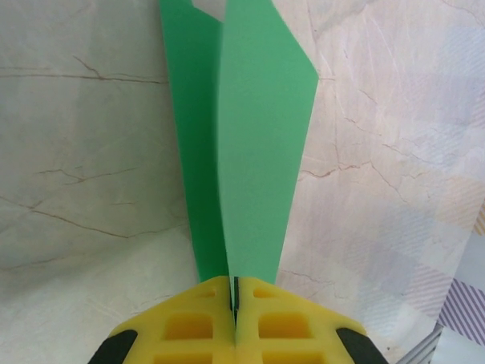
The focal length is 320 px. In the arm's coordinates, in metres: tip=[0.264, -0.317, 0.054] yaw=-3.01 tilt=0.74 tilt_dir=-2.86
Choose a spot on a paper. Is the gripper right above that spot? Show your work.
Paper: pixel (243, 96)
Spot straight below the gripper: (171, 246)
Gap right in the image: about 0.035 m
Gap up in the image: about 0.053 m
Image right, in the arm's axes = (cos(yaw), sin(yaw)) = (cos(-3.01), sin(-3.01)) = (-0.991, -0.131)
Image up, in the arm's axes = (-sin(yaw), cos(yaw)) = (0.131, -0.991)
Move = gap right * image right + gap up * image up = 0.035 * (-0.991, -0.131) + 0.053 * (0.131, -0.991) = (-0.028, -0.057) m
Goal = tip + move = (0.264, -0.317) + (-0.028, -0.057) = (0.236, -0.374) m
Distance to move = sqrt((-0.028)^2 + (-0.057)^2) = 0.064 m
Lined up (within 0.02 m)? 0.064 >= 0.02, so no
